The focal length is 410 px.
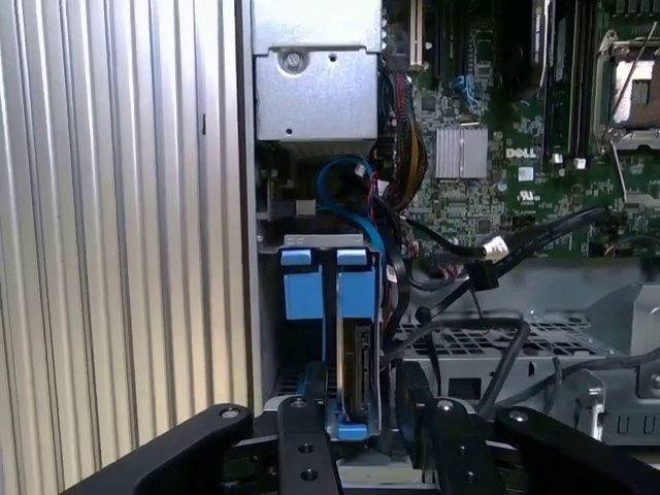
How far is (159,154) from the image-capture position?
377 millimetres

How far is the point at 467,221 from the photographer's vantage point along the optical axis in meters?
0.360

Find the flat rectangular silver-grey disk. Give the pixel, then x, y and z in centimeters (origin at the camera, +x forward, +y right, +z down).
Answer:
(356, 376), at (24.2, 1.5, 7.4)

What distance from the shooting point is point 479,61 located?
0.343m

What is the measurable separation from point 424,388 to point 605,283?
1.115 feet

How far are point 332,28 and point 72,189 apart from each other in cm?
30.5

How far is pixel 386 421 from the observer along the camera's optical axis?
0.266 meters

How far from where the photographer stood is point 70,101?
371 millimetres

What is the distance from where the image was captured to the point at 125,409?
0.402m

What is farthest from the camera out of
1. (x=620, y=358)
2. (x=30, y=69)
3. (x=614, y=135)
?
(x=30, y=69)

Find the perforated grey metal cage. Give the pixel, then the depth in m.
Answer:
[464,338], 0.335 m

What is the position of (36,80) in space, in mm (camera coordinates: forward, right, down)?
(369, -269, -157)

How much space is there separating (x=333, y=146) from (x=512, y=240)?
208mm

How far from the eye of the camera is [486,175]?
0.352 metres

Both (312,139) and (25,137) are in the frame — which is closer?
(312,139)

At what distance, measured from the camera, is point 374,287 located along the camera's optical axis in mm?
231

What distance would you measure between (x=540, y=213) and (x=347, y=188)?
0.184 meters

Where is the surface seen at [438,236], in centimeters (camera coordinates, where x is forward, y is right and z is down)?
(35.9, 9.5, -1.3)
